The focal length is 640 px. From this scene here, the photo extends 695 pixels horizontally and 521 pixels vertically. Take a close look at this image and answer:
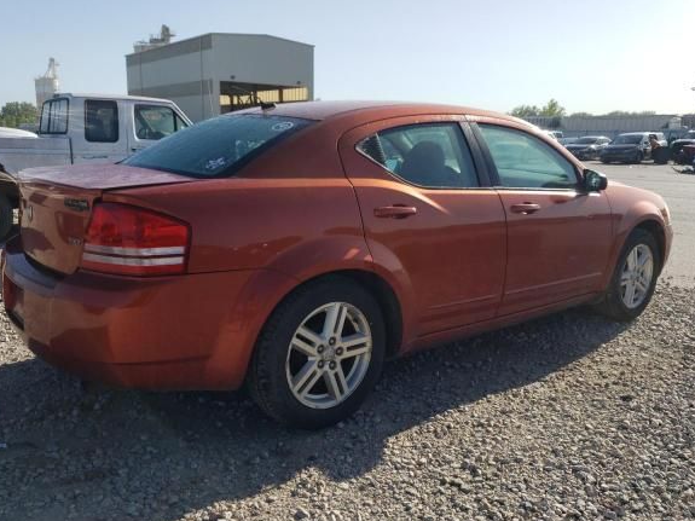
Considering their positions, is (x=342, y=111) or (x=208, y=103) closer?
(x=342, y=111)

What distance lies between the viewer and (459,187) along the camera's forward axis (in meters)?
3.70

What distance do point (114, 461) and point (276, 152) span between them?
5.30 ft

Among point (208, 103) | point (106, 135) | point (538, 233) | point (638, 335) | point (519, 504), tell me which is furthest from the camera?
point (208, 103)

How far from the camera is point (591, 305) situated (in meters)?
5.04

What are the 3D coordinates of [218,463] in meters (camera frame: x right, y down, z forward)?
(-0.59, 0.93, 2.91)

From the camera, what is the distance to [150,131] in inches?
371

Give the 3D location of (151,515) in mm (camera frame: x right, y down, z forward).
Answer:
(-775, 1010, 2523)

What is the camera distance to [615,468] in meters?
2.94

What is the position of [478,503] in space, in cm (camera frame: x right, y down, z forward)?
(55, 102, 266)

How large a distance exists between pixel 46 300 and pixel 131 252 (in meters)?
0.50

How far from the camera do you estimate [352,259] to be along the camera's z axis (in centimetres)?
308

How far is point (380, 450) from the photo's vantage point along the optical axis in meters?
3.07

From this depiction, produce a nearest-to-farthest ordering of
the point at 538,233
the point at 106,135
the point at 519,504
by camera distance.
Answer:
the point at 519,504, the point at 538,233, the point at 106,135

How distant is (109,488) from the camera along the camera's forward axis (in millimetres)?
2690

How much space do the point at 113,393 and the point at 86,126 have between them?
21.5 feet

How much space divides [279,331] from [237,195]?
0.65m

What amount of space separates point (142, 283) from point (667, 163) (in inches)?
1458

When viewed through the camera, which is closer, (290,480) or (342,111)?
(290,480)

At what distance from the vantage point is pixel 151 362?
8.90ft

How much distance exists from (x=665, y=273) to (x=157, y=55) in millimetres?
40324

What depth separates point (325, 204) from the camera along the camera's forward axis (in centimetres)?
305

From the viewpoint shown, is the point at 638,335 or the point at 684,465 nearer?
the point at 684,465
